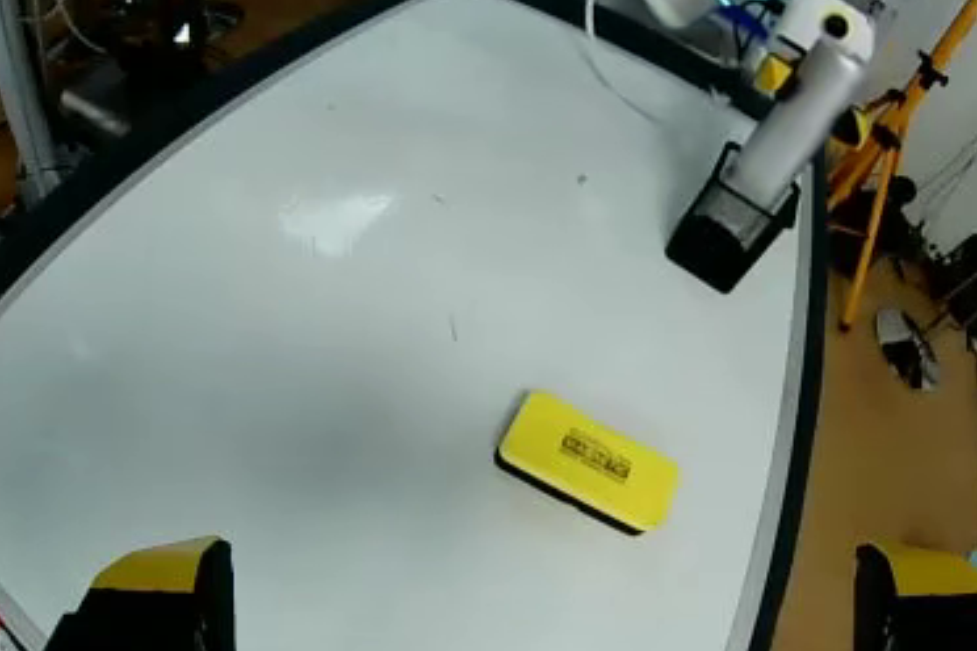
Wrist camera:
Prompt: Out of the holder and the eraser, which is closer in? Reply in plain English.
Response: Pretty sure it's the eraser.

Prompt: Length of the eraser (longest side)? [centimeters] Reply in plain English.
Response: Best guess, 11.1 centimeters.

